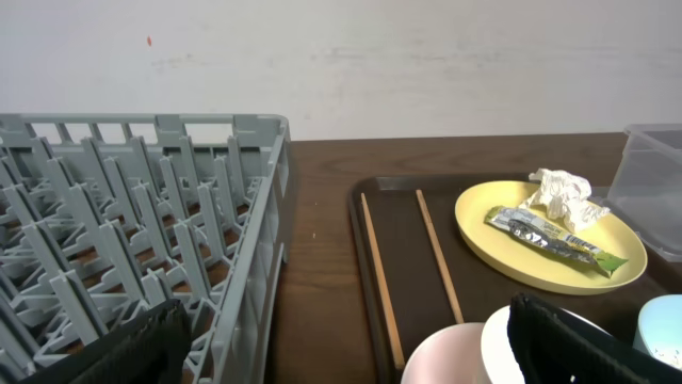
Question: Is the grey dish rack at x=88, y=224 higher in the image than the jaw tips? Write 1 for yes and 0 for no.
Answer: 1.

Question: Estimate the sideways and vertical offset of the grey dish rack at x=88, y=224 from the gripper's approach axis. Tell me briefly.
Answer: Go 0.23m left and 0.09m down.

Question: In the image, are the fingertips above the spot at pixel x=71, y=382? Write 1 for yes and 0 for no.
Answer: 1.

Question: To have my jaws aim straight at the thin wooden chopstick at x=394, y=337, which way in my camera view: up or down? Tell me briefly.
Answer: That's a move down.

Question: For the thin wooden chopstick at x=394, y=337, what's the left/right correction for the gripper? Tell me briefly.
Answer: 0.04m right, roughly.

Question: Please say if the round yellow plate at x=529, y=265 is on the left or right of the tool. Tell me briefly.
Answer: Hmm, right.

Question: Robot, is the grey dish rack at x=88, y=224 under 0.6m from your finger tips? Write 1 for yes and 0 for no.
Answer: 1

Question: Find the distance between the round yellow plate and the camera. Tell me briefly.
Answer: It's 0.35m away.

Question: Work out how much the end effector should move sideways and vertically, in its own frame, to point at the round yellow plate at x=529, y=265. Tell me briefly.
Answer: Go 0.19m right and 0.15m down.

